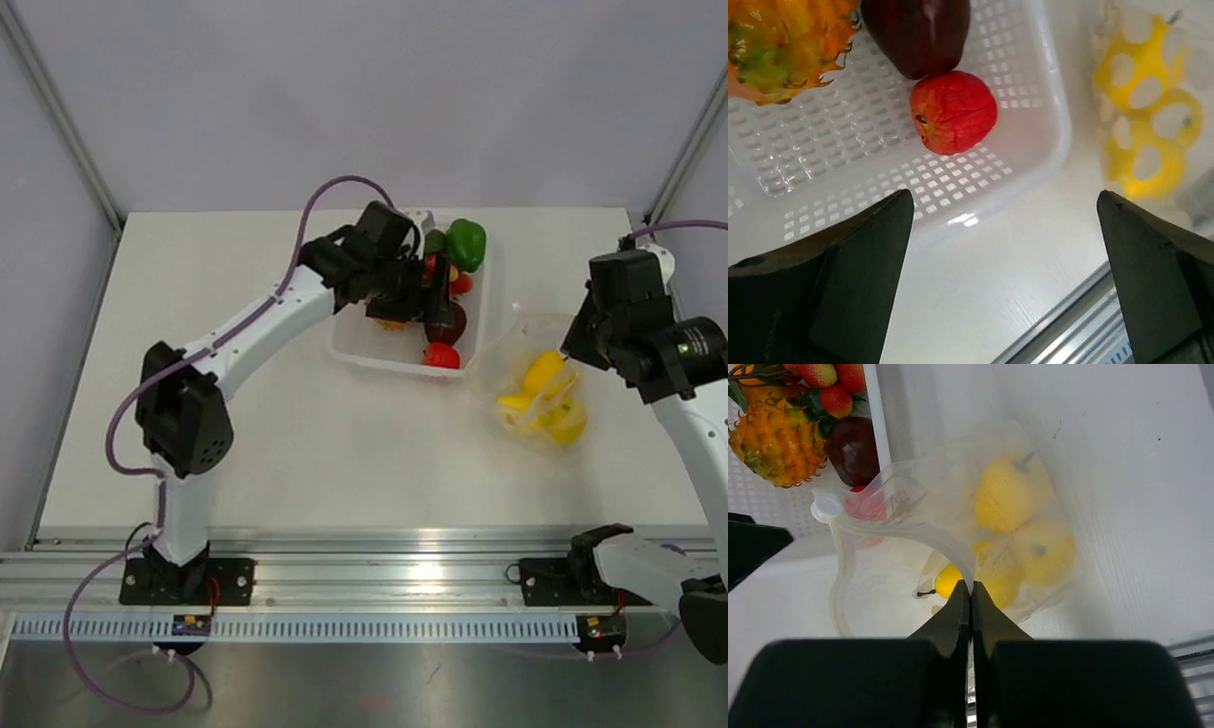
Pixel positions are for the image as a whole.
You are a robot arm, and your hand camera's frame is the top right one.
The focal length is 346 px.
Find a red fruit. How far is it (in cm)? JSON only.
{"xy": [953, 112], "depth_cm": 25.3}
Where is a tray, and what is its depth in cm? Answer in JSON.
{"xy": [1019, 152], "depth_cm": 27.1}
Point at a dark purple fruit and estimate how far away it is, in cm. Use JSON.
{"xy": [916, 11], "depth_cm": 22.5}
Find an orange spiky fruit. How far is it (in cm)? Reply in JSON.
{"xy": [781, 20], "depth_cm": 16.9}
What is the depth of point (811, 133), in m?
0.273
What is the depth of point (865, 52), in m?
0.279
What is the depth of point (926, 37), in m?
0.234
